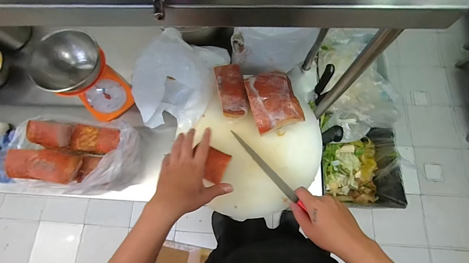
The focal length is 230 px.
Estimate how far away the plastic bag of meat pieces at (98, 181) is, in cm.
62.5
